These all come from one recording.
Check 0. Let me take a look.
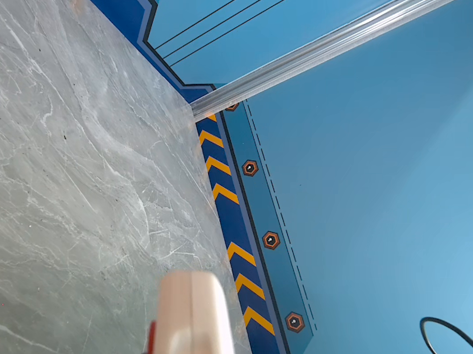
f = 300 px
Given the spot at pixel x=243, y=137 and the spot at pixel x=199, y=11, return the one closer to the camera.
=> the spot at pixel x=199, y=11
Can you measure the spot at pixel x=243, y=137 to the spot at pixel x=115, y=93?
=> 478 millimetres
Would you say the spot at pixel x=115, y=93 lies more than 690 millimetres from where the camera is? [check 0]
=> nope
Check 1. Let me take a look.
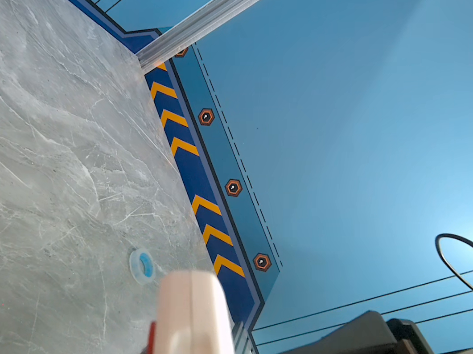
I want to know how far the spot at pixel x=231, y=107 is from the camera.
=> 823 millimetres
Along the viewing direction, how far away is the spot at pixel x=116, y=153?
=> 496 millimetres
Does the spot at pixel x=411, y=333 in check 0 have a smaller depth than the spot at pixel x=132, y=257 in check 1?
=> nope
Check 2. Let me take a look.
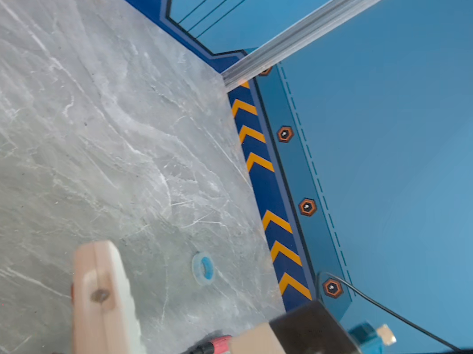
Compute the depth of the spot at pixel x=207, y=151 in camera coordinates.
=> 655 millimetres
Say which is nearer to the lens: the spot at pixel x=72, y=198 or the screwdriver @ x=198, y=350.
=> the spot at pixel x=72, y=198
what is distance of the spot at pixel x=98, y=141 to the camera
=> 381 millimetres
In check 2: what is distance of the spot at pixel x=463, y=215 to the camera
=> 695 millimetres
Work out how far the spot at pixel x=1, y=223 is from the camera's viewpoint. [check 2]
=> 241 millimetres
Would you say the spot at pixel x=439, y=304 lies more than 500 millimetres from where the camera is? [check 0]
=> yep
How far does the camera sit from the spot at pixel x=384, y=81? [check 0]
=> 827 millimetres
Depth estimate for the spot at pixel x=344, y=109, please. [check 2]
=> 816 millimetres
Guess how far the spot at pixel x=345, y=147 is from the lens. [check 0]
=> 819 millimetres
